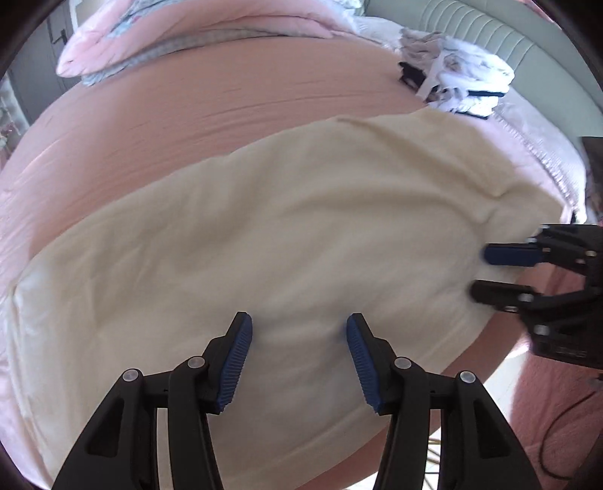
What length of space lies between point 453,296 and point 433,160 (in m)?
0.126

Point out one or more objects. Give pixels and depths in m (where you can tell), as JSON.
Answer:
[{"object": "cream cloth", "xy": [286, 225], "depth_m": 0.144}, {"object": "grey padded headboard", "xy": [490, 34]}, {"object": "pink bed", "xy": [211, 98], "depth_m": 0.233}]

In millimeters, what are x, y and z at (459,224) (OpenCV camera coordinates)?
(135, -27, 160)

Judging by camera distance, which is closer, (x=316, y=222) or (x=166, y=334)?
(x=166, y=334)

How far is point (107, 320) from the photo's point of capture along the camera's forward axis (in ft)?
0.363

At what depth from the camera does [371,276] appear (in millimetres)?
133

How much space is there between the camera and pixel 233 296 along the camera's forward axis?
4.84 inches

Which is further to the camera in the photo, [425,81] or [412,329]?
[425,81]

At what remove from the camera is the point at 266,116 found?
212mm

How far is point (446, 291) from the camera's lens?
0.136 meters

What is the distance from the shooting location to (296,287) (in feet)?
0.418

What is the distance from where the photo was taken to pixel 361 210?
15.2 centimetres

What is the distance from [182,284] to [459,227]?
0.210m

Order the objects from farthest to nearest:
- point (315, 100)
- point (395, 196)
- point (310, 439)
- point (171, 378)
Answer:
point (315, 100), point (395, 196), point (310, 439), point (171, 378)

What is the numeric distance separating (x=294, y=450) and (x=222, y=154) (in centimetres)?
22.2

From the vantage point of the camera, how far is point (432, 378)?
0.218ft

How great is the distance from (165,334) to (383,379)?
0.372 feet

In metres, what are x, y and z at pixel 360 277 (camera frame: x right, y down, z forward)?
(0.036, 0.012, 0.132)
